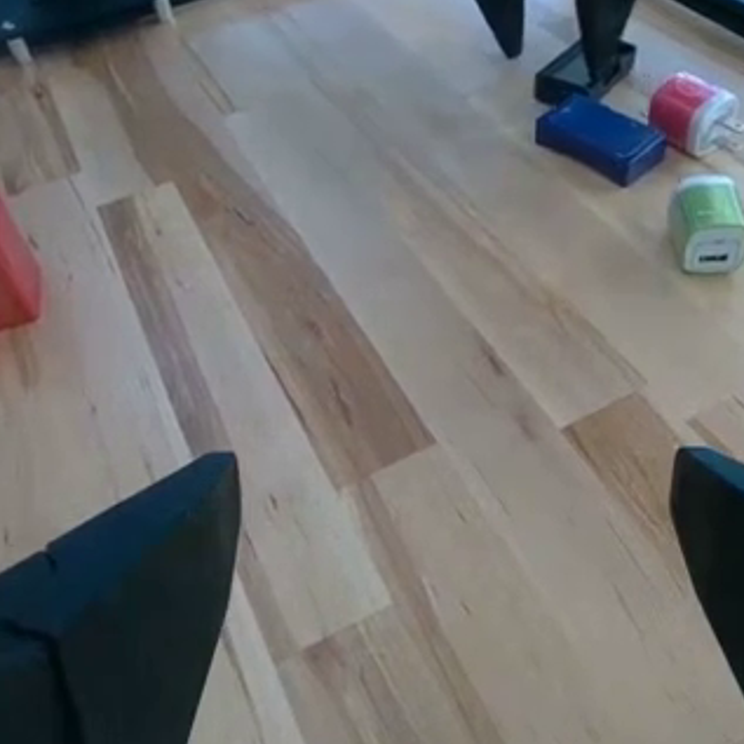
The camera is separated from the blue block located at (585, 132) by 401 mm.
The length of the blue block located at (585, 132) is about 63 mm.
